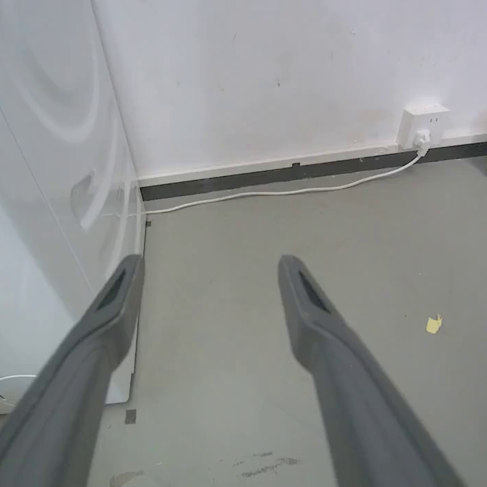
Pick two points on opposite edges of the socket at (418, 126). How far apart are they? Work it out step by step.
Physical size ≈ 10.5 cm
Edges: (400, 126), (446, 126)
Size in the image = 446 - 400 = 46 px
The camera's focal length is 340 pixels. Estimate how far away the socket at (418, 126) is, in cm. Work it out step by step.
Distance from the camera = focal length × physical size / size in the image = 340 × 10.5 / 46 = 77.6 cm
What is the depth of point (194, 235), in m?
0.787
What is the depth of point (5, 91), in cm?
25.8
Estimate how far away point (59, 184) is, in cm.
34.0
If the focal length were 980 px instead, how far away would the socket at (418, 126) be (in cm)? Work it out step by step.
Distance from the camera = focal length × physical size / size in the image = 980 × 10.5 / 46 = 223.7 cm
